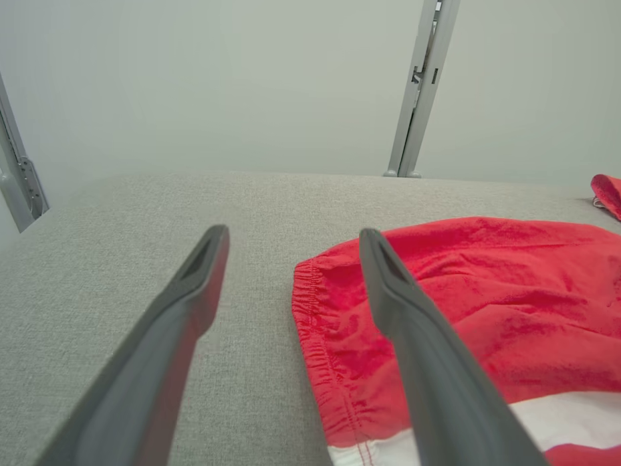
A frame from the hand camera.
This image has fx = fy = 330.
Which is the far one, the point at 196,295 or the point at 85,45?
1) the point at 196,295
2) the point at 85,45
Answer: 2) the point at 85,45
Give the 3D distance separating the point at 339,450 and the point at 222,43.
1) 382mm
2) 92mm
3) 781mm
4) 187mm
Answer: 3) 781mm
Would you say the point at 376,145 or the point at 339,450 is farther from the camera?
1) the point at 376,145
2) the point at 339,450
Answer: 1) the point at 376,145
